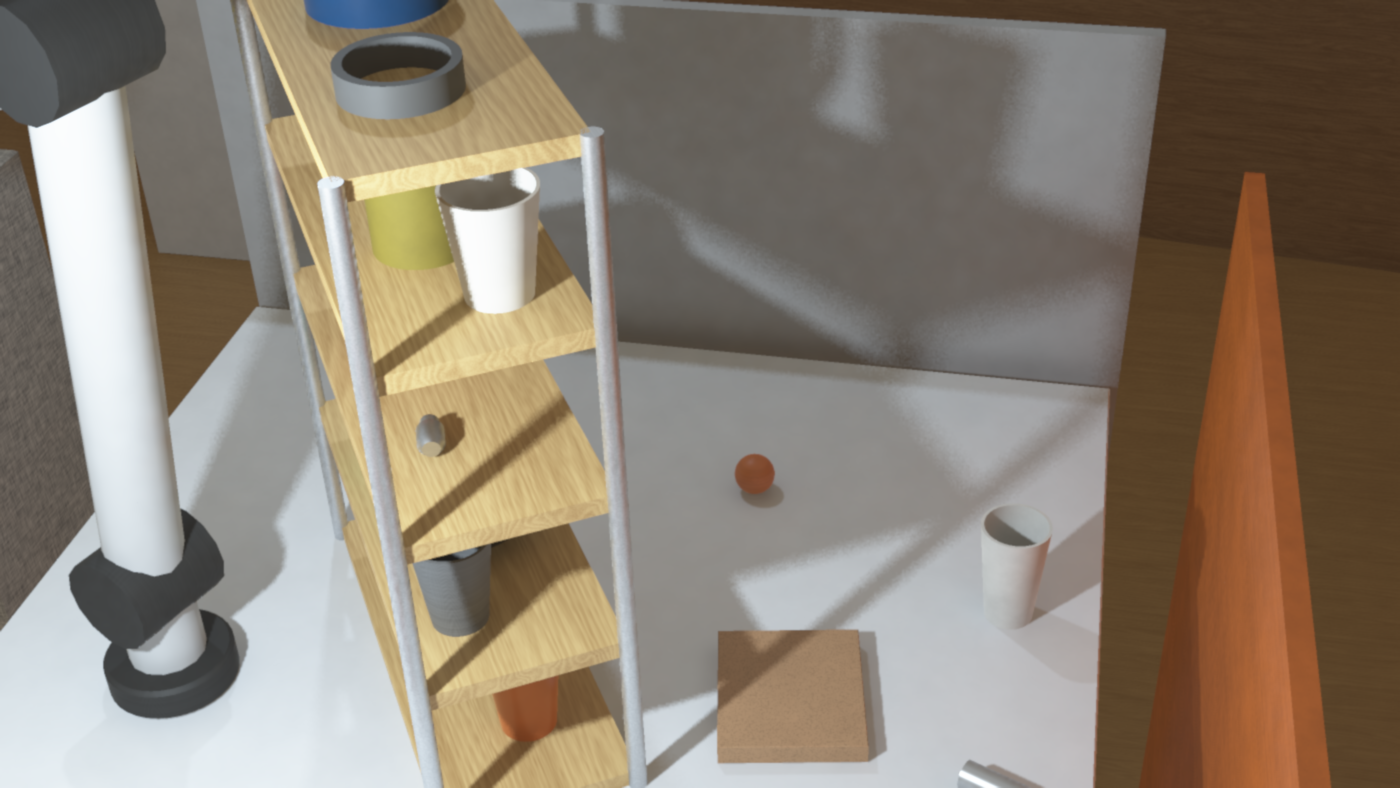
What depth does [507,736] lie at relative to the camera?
153.6cm

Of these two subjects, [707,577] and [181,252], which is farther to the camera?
[181,252]

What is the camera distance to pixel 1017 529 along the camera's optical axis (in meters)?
1.647

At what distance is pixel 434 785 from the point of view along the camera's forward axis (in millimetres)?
1409

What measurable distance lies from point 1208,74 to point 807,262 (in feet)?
6.858

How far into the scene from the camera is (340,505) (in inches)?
69.61

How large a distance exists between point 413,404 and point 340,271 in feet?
1.030

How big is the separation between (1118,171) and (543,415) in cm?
77.0

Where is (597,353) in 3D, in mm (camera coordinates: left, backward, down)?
(74, -1243, -29)

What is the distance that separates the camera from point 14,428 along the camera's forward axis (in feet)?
8.193

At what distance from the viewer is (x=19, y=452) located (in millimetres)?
2516

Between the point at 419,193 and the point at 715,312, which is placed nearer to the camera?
the point at 419,193

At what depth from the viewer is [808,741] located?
1.515 metres

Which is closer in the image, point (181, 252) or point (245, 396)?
point (245, 396)

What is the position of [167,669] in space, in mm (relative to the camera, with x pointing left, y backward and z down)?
(490, -1585, 254)

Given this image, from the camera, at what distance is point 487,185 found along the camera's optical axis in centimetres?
125.7

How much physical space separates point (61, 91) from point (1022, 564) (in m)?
0.922
